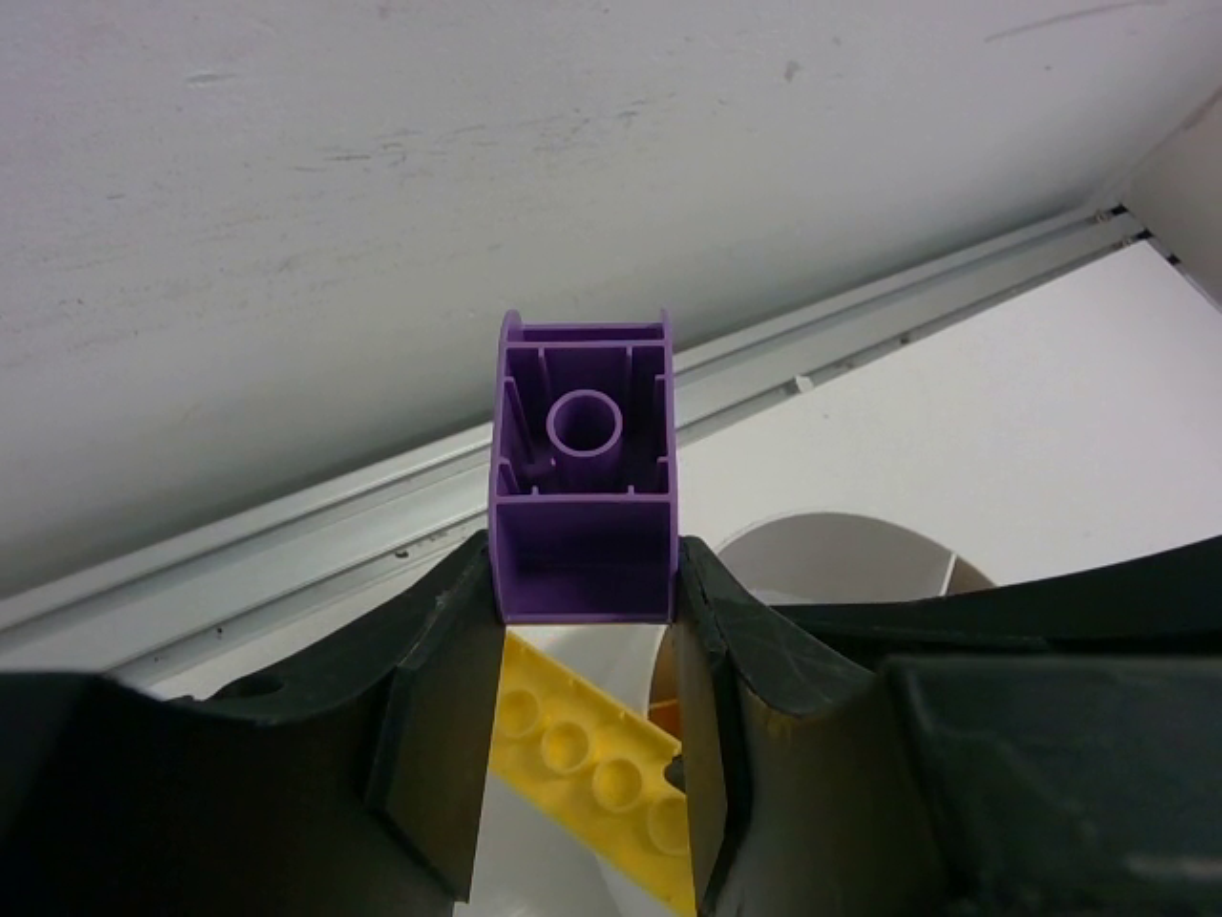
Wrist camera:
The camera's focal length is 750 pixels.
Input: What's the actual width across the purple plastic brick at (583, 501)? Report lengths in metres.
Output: 0.031 metres
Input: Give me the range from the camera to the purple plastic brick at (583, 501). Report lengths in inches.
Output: 4.8 inches
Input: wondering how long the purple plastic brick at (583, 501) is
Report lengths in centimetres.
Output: 5.4 centimetres
